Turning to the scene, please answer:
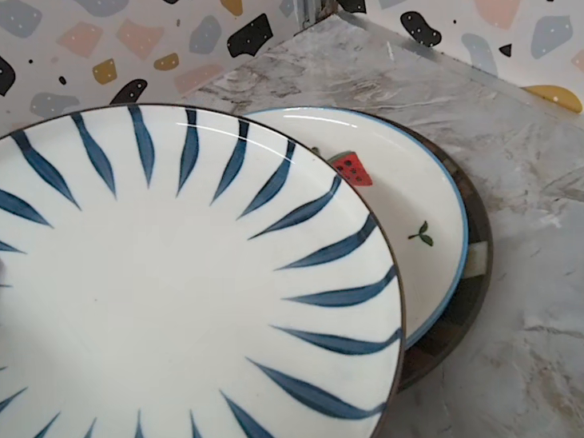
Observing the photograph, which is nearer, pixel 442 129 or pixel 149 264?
pixel 149 264

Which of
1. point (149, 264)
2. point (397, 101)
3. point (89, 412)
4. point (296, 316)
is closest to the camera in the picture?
point (89, 412)

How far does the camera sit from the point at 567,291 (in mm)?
300

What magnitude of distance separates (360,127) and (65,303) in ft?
0.723

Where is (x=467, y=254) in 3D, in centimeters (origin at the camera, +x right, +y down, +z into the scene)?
(9.6, 1.8, 29.2)

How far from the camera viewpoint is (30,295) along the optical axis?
0.220 meters

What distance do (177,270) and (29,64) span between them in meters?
0.303

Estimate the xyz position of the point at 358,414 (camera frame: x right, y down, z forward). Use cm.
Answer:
(2.3, 6.2, 18.4)

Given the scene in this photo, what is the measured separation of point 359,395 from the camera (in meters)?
0.189

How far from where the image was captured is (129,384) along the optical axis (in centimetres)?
20.2

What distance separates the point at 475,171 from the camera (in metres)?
0.372

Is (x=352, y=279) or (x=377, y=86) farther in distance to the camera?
(x=377, y=86)

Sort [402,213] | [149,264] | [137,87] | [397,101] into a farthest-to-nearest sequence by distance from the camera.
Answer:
[137,87], [397,101], [402,213], [149,264]

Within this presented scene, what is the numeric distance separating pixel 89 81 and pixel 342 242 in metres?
0.350

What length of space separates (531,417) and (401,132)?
0.179m

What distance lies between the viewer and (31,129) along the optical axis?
25.3cm

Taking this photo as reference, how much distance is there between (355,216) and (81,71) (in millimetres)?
344

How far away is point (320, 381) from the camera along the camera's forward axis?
0.196m

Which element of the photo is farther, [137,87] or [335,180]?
[137,87]

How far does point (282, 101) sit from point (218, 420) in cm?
30.6

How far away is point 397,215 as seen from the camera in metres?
0.326

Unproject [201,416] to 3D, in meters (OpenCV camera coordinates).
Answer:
(-0.032, 0.066, 0.192)

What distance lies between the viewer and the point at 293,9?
0.594 metres
